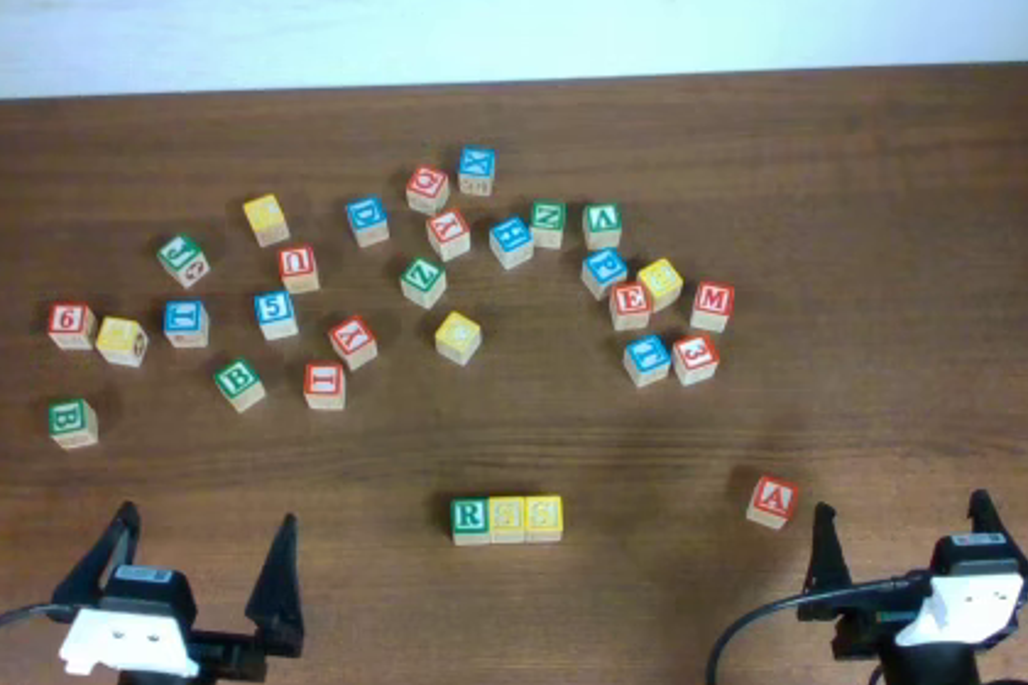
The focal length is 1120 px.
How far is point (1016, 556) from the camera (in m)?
0.722
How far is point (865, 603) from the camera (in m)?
0.703
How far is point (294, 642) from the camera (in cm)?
69.4
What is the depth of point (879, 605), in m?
0.702
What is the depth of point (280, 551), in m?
0.713
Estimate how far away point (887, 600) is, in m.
0.704
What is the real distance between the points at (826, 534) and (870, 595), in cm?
5.4
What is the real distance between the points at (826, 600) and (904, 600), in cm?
4.8
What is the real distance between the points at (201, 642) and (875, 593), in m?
0.425
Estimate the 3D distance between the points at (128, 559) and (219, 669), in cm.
11.2
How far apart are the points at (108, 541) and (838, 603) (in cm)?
46.3
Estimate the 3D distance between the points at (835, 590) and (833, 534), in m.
0.048
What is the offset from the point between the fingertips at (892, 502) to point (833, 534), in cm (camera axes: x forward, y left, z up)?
-3.1, 5.0, -1.9
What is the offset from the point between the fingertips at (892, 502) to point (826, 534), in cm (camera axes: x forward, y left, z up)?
-3.0, 5.4, -1.9
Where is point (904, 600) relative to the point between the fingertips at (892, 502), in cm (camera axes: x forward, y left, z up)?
-6.9, 1.6, -5.6
